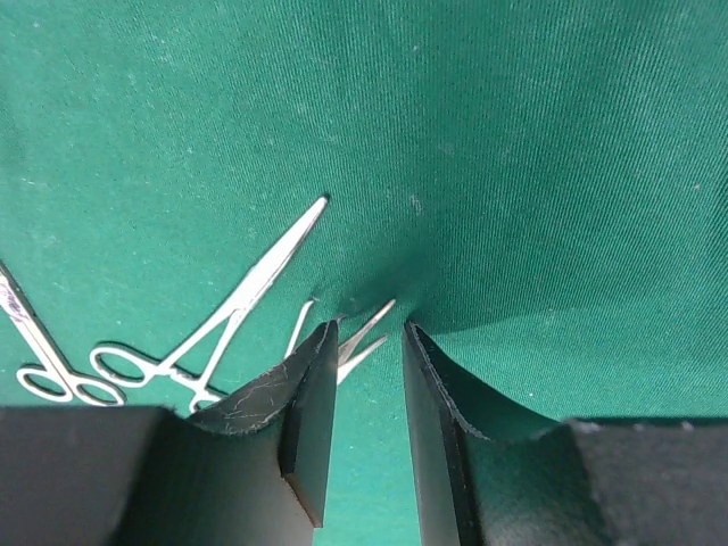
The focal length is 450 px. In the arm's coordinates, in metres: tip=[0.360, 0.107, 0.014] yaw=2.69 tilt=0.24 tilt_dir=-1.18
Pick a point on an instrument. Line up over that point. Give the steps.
Instrument: at (54, 369)
Spot straight below the gripper: (371, 323)
Offset right in the image ≈ -0.155 m
Offset up in the image ≈ -0.059 m
Image right, in the arm's axes = (cos(yaw), sin(yaw)) = (cos(2.69), sin(2.69)) = (-0.900, 0.436)
Image up, in the arm's axes = (-sin(yaw), cos(yaw)) = (-0.436, -0.900)
Move = offset right × image right + offset up × image up = -0.155 × (-0.900, 0.436) + (-0.059) × (-0.436, -0.900) = (0.165, -0.014) m
Goal = tip + move = (0.360, 0.107) + (0.165, -0.014) = (0.525, 0.093) m
Length of the move = √(0.165² + (-0.014)²) = 0.166 m
Already lined up (within 0.02 m)? 0.166 ≥ 0.02, so no
